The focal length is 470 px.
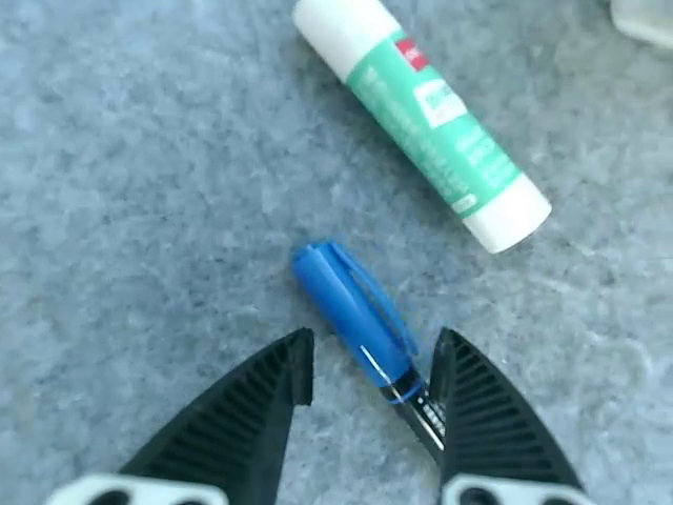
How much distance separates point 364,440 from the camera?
127 mm

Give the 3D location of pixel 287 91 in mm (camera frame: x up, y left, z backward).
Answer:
(44, 17, -129)

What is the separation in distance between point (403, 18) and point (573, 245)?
0.264 feet

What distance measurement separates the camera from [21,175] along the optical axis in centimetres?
12.1

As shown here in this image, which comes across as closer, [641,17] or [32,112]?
[32,112]

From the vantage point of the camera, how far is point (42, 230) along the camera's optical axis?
4.76 inches

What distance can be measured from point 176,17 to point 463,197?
90 millimetres

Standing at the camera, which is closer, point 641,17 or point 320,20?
point 320,20

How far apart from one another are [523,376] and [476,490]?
64 mm

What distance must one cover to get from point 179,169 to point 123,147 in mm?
15

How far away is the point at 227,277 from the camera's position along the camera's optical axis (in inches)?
4.94

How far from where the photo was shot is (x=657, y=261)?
139 mm

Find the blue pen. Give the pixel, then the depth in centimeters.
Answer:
[342,295], 11.9 centimeters

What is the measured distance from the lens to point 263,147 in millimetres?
128

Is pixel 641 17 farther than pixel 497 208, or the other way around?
pixel 641 17

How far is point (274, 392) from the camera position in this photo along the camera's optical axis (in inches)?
3.96

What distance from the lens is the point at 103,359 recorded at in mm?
121

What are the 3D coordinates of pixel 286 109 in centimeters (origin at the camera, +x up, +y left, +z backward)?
(3.9, 1.7, -12.9)
